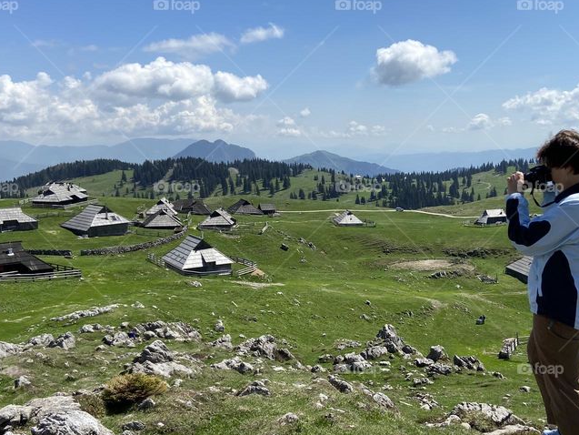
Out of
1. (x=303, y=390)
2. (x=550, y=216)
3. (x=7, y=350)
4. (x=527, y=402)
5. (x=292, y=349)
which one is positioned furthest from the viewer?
(x=292, y=349)

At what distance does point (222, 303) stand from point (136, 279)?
18129 mm

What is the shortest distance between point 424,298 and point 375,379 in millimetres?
28512

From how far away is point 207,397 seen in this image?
61.7 feet

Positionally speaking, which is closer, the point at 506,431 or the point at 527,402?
the point at 506,431

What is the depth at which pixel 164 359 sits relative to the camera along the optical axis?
25031mm

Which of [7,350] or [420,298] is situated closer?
[7,350]

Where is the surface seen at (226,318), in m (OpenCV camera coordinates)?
(-5.10, 8.38, 41.53)

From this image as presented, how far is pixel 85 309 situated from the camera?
3976 centimetres

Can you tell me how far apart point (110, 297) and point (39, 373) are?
21974 mm

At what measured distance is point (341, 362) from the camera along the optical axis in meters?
32.6

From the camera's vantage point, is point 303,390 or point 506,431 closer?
point 506,431

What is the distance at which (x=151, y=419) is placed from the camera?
16213 millimetres

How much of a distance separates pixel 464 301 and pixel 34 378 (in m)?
47.1

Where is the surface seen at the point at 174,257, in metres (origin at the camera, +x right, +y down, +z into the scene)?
(-14.83, 5.42, 66.53)

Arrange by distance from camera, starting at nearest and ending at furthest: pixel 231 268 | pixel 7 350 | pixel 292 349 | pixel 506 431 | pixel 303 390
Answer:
pixel 506 431 < pixel 303 390 < pixel 7 350 < pixel 292 349 < pixel 231 268

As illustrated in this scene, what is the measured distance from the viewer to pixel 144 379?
61.1 feet

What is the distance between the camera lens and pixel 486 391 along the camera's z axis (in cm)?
2713

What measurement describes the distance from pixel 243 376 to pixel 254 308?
69.3 ft

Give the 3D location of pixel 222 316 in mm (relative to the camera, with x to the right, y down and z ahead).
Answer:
(-5486, 8257, 41706)

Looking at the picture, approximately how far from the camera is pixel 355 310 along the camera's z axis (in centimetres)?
4874

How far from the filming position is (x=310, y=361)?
3405 centimetres

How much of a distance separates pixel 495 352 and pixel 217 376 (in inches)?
1170
